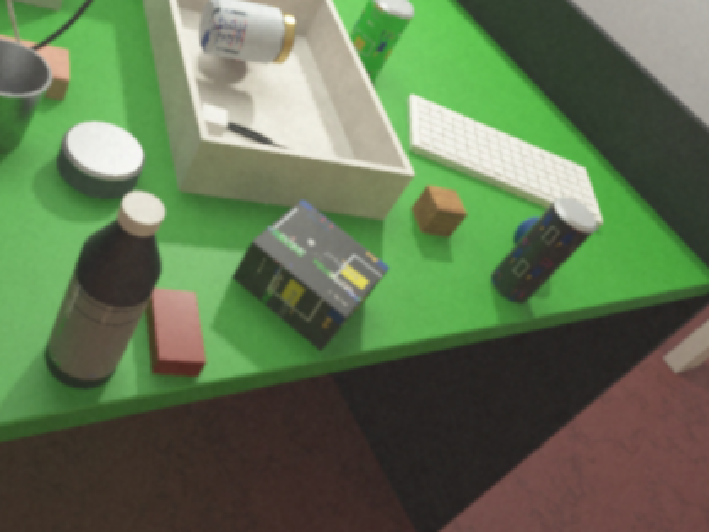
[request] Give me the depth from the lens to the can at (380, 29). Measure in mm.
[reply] 1103 mm.
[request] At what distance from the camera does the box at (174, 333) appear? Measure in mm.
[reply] The depth is 677 mm.
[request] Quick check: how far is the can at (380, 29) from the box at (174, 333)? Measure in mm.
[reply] My estimate is 608 mm.
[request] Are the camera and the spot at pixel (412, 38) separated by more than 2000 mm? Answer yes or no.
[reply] no
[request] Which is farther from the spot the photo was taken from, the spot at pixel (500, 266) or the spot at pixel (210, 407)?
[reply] The spot at pixel (210, 407), it's more distant.
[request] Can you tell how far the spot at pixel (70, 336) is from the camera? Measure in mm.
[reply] Maybe 585 mm.
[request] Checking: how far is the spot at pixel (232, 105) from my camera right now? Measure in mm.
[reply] That's 972 mm.
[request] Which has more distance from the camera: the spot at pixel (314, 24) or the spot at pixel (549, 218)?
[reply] The spot at pixel (314, 24).
